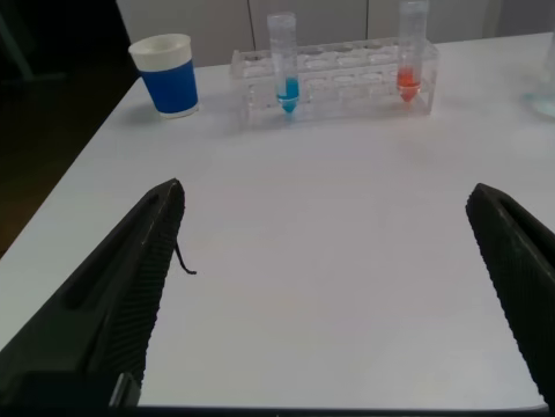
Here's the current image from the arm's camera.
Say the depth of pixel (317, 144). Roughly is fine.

roughly 425mm

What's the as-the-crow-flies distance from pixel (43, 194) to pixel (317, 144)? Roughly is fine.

roughly 1771mm

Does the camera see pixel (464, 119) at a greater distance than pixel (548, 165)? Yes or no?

yes

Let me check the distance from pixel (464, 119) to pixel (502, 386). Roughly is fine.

roughly 318mm

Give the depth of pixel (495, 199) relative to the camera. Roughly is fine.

roughly 101mm

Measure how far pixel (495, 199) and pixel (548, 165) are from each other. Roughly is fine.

roughly 327mm

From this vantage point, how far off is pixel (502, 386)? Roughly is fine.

roughly 207mm

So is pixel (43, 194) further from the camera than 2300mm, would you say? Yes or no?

no

